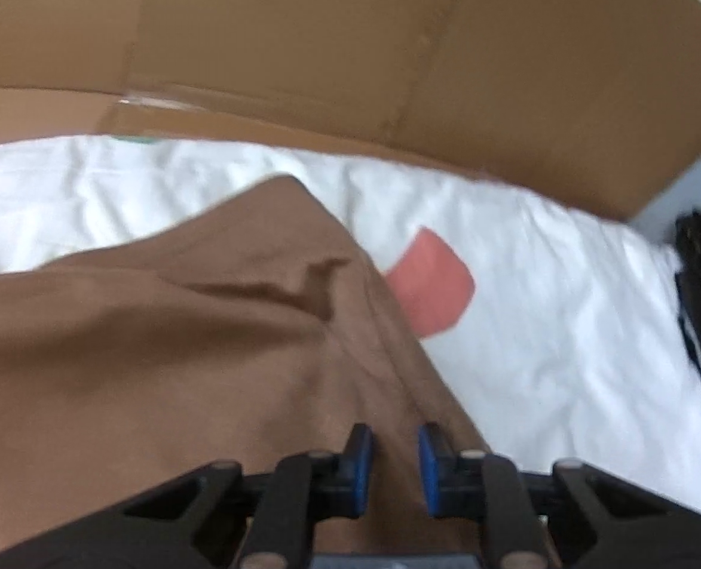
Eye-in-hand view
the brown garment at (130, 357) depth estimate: 14.8 cm.
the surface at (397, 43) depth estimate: 24.2 cm.
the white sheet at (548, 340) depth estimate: 23.5 cm.
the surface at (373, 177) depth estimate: 27.2 cm.
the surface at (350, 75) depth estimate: 26.5 cm.
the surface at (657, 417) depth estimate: 21.9 cm.
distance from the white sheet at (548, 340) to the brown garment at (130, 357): 21.9 cm.
